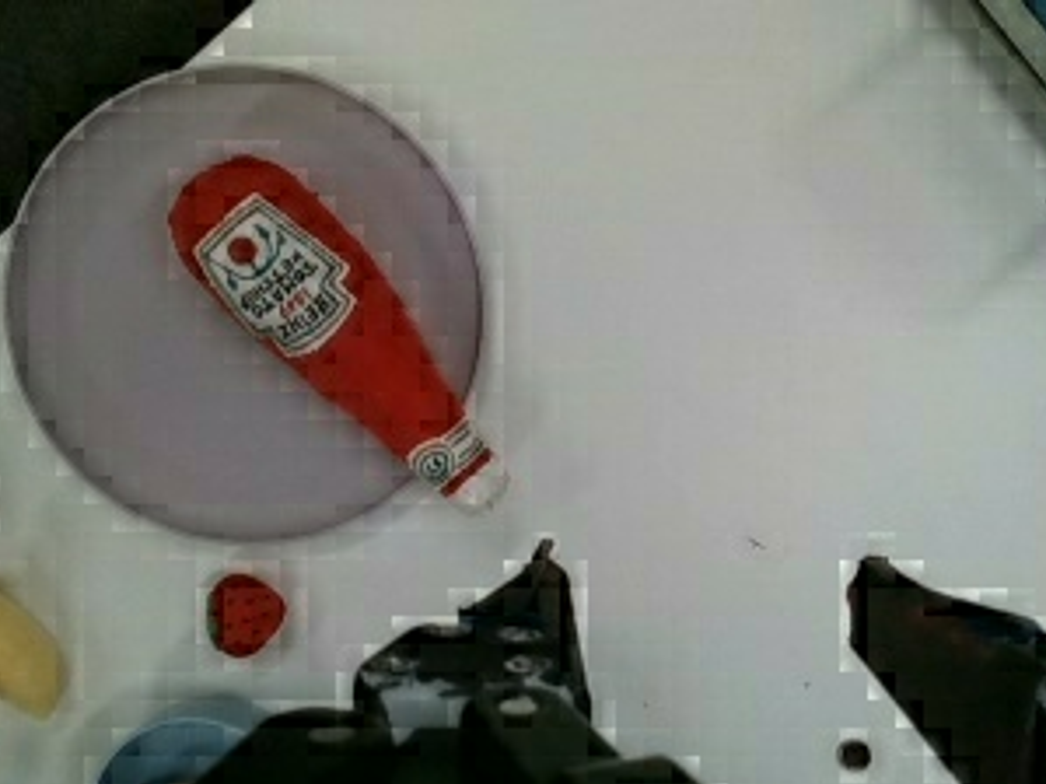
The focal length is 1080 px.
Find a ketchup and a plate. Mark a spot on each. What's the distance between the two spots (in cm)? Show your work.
Ketchup: pixel (327, 330), depth: about 52.9 cm
Plate: pixel (96, 383), depth: about 56.2 cm
Gap across the image: about 12.7 cm
Depth gap = 56.2 - 52.9 = 3.3 cm
Distance = sqrt(gap across the image^2 + depth gap^2) = sqrt(12.7^2 + 3.3^2) = 13.1 cm
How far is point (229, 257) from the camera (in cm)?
52.8
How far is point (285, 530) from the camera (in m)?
0.57
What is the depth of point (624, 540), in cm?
57.5
